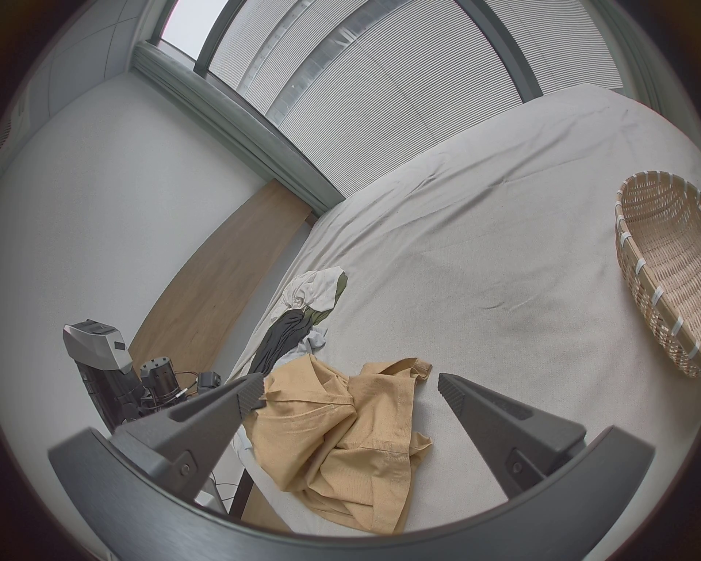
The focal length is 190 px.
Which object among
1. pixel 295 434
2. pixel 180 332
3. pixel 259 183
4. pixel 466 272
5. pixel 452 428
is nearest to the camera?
pixel 452 428

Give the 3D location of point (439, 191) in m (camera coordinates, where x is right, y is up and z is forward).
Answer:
(0.266, 0.269, 0.501)

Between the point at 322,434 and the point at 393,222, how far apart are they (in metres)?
0.56

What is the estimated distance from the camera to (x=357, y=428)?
0.21 m

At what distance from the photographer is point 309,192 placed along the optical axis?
4.260ft

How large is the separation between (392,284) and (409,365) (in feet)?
0.65

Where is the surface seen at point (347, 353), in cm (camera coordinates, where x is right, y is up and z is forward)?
(-0.5, -15.2, 38.7)

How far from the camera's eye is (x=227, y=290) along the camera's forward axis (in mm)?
893

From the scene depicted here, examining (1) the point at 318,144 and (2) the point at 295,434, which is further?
(1) the point at 318,144

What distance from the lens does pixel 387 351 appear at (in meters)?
0.32

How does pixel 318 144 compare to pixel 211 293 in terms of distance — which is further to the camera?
pixel 318 144

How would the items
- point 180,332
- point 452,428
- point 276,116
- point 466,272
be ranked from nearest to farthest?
point 452,428
point 466,272
point 180,332
point 276,116

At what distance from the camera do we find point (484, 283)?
10.22 inches

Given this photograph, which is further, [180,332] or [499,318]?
[180,332]

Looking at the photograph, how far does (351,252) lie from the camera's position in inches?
25.66

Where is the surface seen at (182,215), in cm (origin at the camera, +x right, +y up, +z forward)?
(-96.8, 38.0, 83.3)

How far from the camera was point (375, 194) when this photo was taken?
0.90m

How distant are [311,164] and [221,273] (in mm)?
956

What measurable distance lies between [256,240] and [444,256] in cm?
106.6

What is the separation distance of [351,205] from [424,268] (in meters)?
0.82

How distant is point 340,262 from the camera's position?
0.67m

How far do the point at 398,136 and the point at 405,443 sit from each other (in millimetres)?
1305

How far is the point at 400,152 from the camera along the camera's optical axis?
100.2cm
